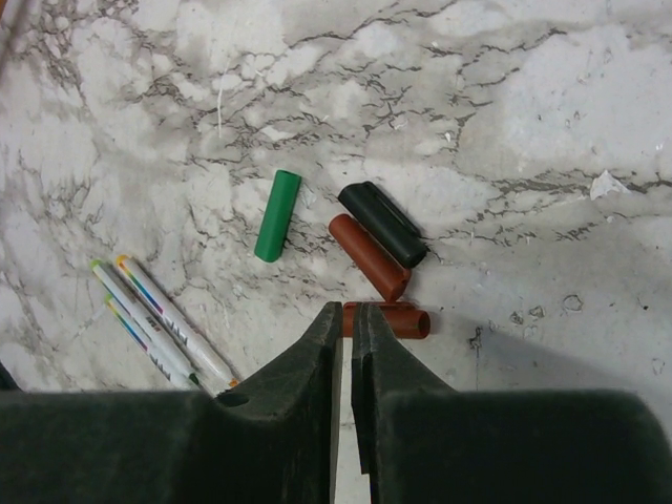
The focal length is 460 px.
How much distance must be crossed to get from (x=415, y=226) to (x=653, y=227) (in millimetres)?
78

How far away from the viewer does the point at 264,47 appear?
0.740 feet

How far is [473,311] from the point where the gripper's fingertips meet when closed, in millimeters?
45

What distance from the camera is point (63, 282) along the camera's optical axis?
0.387m

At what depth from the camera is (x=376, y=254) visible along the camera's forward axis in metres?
0.176

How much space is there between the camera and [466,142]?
6.29 inches

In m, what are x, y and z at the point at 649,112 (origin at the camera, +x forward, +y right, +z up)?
(0.123, 0.090, 0.040)

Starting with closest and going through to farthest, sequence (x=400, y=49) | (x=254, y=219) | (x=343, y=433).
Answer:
(x=400, y=49), (x=343, y=433), (x=254, y=219)

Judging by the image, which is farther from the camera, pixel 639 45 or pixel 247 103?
pixel 247 103

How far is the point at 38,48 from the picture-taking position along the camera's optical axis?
40.5cm

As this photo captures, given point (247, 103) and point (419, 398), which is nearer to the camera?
point (419, 398)

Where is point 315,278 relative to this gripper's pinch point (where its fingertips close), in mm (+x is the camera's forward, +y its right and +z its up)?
(59, -14, 7)

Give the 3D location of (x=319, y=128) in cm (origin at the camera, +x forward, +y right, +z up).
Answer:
(20.4, -0.7, 5.5)

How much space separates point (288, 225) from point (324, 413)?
0.136m

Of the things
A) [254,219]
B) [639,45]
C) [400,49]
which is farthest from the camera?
[254,219]

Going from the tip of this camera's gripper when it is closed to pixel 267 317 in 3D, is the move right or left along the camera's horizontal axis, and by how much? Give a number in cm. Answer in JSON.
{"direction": "left", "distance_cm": 3.9}

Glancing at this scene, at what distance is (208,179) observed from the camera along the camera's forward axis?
0.845 ft

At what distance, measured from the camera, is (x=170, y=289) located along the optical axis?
0.285 metres

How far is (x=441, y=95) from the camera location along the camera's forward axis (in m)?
0.165

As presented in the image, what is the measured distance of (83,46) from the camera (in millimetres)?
351

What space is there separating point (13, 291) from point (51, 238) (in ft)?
0.366

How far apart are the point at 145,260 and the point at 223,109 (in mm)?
117

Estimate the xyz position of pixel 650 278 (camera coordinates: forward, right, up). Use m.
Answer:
(0.124, 0.091, -0.008)

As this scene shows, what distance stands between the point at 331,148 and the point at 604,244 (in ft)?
0.381

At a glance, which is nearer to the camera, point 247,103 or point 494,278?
point 494,278

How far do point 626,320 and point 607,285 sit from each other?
0.038 ft

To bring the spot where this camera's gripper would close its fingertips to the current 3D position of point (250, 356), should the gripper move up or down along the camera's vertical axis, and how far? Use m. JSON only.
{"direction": "down", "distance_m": 0.035}
